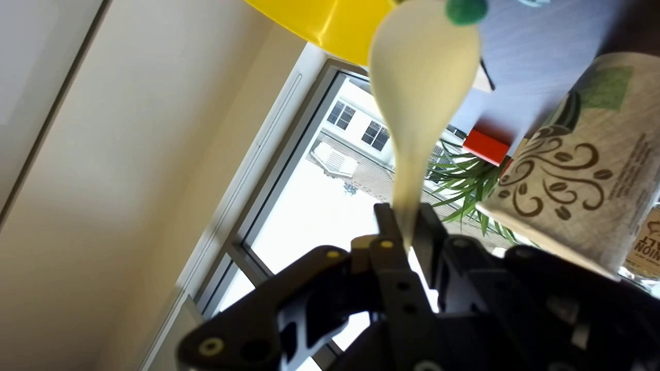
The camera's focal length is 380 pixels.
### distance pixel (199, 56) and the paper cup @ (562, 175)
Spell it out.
one hundred sixty-eight centimetres

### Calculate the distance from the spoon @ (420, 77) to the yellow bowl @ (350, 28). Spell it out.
sixteen centimetres

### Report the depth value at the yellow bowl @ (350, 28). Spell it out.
twenty-seven centimetres

